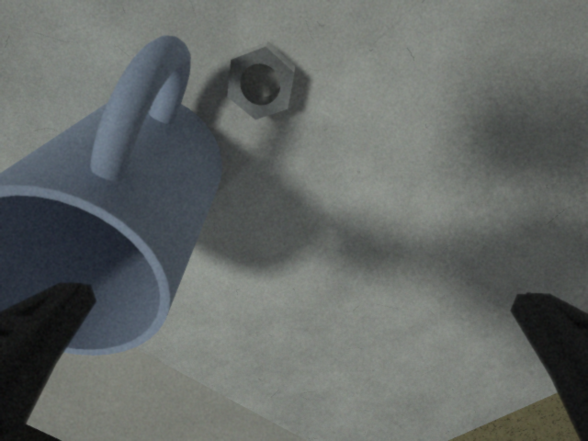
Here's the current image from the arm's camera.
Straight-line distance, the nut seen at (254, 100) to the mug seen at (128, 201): 79 millimeters.
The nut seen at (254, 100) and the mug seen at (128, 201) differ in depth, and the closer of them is the mug.
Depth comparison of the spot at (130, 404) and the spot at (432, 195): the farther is the spot at (130, 404).
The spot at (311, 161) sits 190 millimeters from the camera.
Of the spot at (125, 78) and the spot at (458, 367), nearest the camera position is the spot at (125, 78).
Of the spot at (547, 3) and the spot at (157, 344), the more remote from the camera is the spot at (157, 344).
